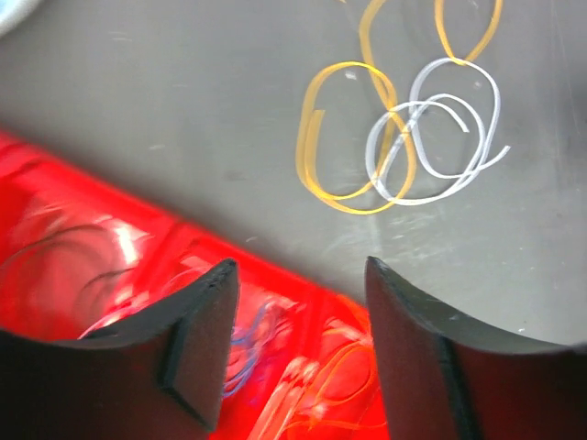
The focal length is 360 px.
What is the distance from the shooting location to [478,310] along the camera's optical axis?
34.4 centimetres

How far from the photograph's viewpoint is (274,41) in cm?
28.5

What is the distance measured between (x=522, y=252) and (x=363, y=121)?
7.86 inches

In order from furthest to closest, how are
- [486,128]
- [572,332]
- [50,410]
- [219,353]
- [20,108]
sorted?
[572,332] > [486,128] > [20,108] > [219,353] > [50,410]

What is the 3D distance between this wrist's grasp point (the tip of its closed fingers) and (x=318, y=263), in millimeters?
170

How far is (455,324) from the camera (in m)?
0.079

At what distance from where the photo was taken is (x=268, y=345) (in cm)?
32.0

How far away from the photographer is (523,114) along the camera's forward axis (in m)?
0.319

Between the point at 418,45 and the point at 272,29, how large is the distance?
12.3 cm

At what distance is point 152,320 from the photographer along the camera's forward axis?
83 millimetres

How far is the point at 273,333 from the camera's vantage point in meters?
0.319

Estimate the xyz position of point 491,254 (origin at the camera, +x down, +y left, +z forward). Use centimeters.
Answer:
(3.2, -18.2, 33.6)

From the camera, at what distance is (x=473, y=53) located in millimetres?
305

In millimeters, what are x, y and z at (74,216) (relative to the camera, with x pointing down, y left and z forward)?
(-3, 180, 286)

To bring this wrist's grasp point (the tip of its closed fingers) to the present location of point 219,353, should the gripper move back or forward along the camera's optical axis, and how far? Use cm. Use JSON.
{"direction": "back", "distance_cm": 3.4}

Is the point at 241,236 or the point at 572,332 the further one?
the point at 572,332

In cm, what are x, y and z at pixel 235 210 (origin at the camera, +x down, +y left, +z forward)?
(-0.9, 5.3, 30.2)

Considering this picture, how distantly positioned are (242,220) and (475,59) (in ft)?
0.800

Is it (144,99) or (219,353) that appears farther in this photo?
(144,99)

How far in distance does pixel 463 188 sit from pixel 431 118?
2.74 inches

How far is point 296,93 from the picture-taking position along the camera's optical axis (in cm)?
29.3

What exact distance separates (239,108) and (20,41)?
16.7 cm

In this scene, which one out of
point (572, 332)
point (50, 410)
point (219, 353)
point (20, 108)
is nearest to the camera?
point (50, 410)

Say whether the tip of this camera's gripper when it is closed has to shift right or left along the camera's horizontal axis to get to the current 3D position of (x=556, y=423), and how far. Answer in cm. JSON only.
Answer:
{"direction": "right", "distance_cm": 2.9}

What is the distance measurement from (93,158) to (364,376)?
30.5cm

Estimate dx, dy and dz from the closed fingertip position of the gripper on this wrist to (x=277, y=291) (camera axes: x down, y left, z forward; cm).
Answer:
(3.5, 1.7, 12.2)
